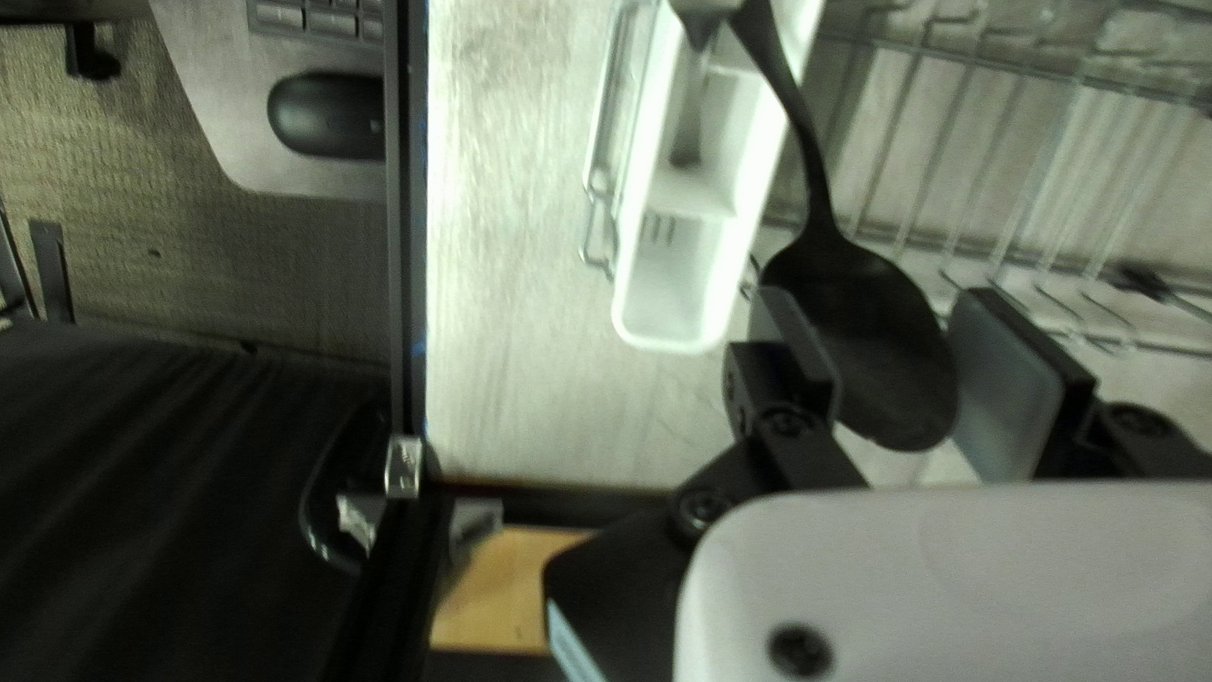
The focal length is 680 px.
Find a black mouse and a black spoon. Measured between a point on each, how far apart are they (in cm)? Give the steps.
Black mouse: at (332, 114), depth: about 51.6 cm
Black spoon: at (877, 341), depth: about 15.1 cm
Difference in the image plane: about 31.3 cm
Depth difference = 51.6 - 15.1 = 36.5 cm
Straight-line distance = sqrt(difference in the image plane^2 + depth difference^2) = sqrt(31.3^2 + 36.5^2) = 48.1 cm
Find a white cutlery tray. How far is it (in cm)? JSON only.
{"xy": [677, 304], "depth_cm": 28.0}
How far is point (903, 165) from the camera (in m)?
0.339
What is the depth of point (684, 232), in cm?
31.7
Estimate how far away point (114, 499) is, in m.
0.921
